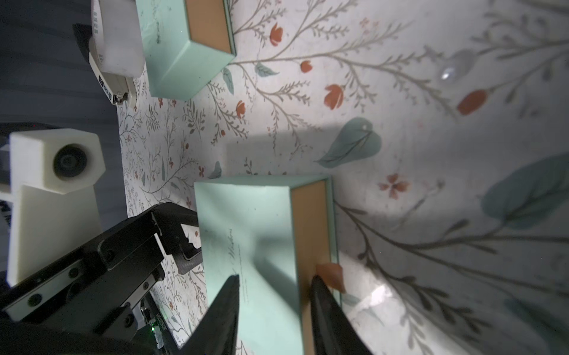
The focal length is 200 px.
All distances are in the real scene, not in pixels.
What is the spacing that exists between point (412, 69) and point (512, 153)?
4.2 cm

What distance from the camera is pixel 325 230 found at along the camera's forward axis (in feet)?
0.344

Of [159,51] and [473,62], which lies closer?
[473,62]

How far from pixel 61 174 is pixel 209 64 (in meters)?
0.112

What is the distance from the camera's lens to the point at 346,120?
9.9 cm

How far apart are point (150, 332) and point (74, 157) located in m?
0.414

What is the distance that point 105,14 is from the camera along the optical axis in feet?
0.806

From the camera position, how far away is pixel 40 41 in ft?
1.360

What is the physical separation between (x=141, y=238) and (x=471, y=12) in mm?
227

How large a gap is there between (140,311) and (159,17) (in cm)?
55.7

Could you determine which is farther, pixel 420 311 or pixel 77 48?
pixel 77 48

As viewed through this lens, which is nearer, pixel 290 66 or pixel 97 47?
pixel 290 66

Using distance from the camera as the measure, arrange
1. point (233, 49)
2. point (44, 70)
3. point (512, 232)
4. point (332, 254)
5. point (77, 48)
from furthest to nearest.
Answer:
point (77, 48) → point (44, 70) → point (233, 49) → point (332, 254) → point (512, 232)

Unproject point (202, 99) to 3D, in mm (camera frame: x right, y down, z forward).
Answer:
(-70, -66, 190)

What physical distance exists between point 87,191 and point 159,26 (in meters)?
0.126

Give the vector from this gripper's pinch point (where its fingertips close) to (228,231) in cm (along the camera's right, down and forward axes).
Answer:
(-2.8, -2.0, 1.9)

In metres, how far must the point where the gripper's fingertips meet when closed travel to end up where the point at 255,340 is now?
0.041

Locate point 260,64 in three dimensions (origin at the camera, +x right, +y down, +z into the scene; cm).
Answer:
(-1.0, -6.9, 13.4)

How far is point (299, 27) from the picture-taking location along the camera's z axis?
111 millimetres

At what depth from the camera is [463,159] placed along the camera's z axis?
0.072 m

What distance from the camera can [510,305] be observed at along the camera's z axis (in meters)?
0.068

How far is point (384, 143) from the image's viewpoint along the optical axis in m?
0.089

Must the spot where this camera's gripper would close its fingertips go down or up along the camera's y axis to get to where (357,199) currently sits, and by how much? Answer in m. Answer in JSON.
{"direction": "up", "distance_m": 0.039}

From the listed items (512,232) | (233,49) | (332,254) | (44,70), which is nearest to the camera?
(512,232)

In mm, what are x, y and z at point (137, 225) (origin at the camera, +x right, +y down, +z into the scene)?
(-114, 39, 165)

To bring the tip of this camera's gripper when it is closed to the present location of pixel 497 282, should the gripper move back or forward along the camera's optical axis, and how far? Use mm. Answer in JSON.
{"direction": "back", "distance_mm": 26}

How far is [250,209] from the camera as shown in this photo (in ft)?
0.325
